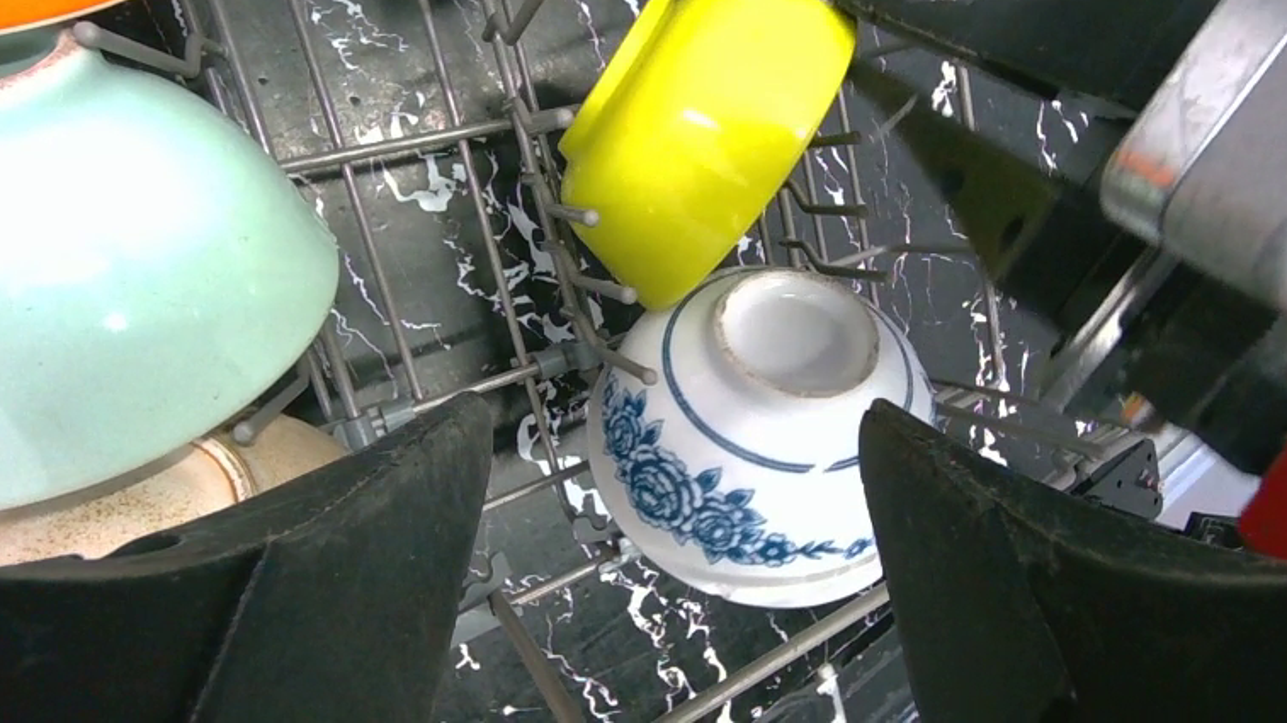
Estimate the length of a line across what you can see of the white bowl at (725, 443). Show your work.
Actual size ≈ 10.1 cm
Edge pixels: (702, 589), (807, 272)
Size in the image = sqrt((807 - 702)^2 + (589 - 272)^2) = 334 px
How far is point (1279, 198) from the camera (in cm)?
9.7
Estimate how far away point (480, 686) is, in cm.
31.7
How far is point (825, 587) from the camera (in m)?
0.214
